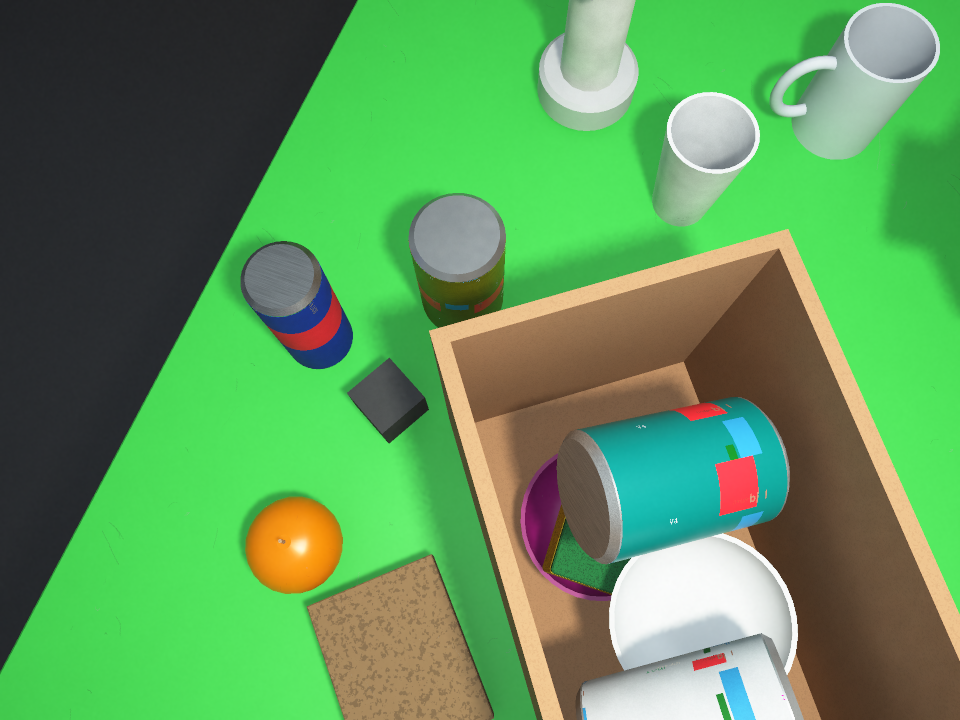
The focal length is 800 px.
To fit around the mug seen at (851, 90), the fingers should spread 2.8 inches.
